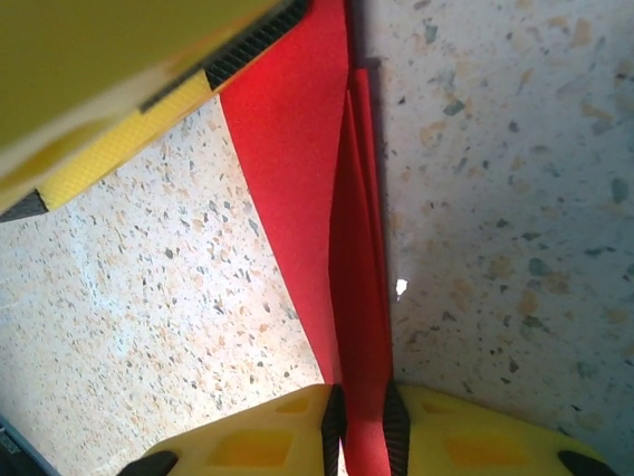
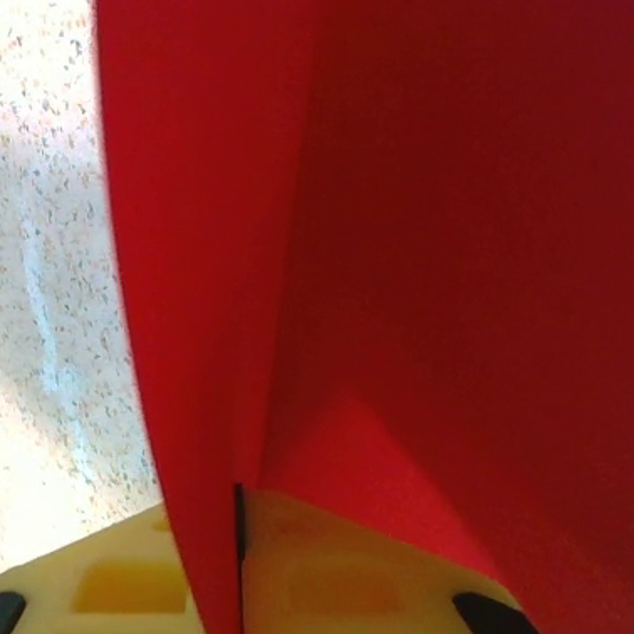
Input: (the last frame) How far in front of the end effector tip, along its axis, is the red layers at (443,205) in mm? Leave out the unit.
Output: 20
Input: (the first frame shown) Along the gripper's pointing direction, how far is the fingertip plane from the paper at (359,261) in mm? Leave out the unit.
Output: 6
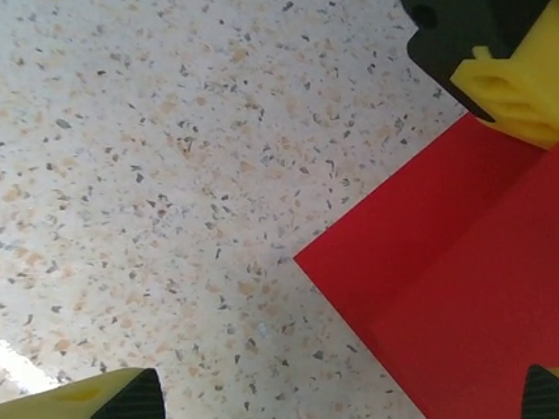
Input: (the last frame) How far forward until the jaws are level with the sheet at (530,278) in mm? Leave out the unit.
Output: 68
